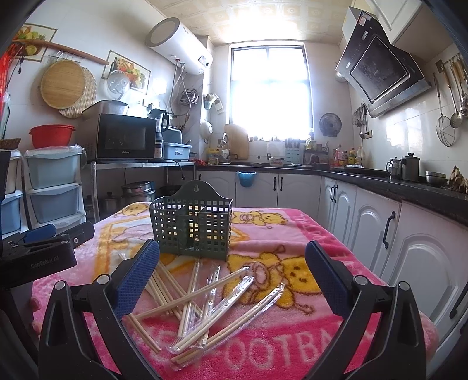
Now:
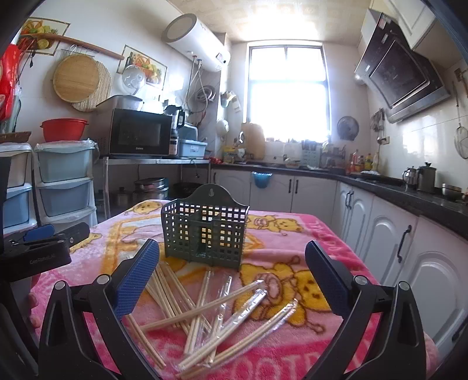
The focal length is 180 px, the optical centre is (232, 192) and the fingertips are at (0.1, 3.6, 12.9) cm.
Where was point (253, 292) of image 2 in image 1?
[241, 278]
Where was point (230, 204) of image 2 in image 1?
[214, 198]
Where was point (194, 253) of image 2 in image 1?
[183, 247]
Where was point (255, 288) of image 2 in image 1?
[242, 274]
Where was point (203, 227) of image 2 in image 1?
[190, 222]
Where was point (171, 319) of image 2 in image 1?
[163, 306]
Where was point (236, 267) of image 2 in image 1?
[223, 258]
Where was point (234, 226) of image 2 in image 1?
[219, 218]
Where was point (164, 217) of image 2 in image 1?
[152, 213]
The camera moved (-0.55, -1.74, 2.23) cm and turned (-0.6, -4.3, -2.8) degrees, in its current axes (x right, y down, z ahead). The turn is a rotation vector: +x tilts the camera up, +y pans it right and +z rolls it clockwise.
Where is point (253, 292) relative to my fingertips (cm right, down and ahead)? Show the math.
In image 1: (241, 278)
Lens distortion: too large to triangulate
Estimated depth: about 27.4 cm
Right of the camera: about 3.7 cm
Down from the camera: about 17.2 cm
From the fingertips = (right, down, depth) - fingertips = (3.7, 17.2, 27.4) - (0.1, 3.6, 12.9) = (3.6, 13.6, 14.5) cm
Between the fingers? no
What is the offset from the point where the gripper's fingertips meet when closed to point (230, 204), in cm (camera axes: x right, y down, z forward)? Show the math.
In image 1: (214, 198)
Lens distortion: small
Corrected for the turn = (214, 198) rotated by (0.6, 4.3, 2.8) degrees = (227, 196)
Parallax in y = 196 - 204 = -8 px, too small to triangulate
Estimated depth: about 39.5 cm
Right of the camera = (x - centre x) * depth / focal length = (230 - 232) * 39.5 / 180 = -0.4 cm
Down from the camera = (y - centre y) * depth / focal length = (204 - 192) * 39.5 / 180 = 2.6 cm
From the fingertips = (right, down, depth) - fingertips = (-0.4, 2.6, 39.5) - (0.1, 3.6, 12.9) = (-0.5, -1.0, 26.6) cm
Between the fingers? no
